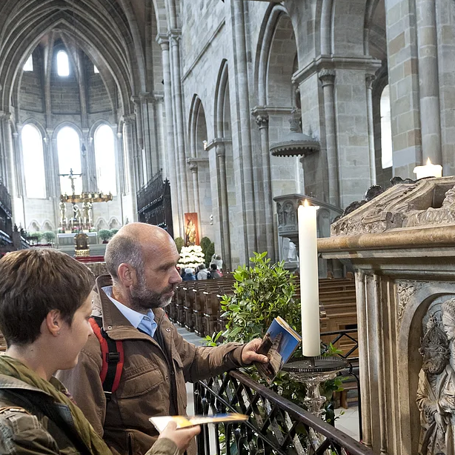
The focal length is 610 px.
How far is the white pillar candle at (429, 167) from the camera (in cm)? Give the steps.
Endpoints: (412, 170), (442, 170)
Physical span ≈ 13.0 cm
Apparent span = 442 - 412 = 30 px
Depth = focal length · physical span / apparent span = 610 · 13.0 / 30 = 264.3 cm
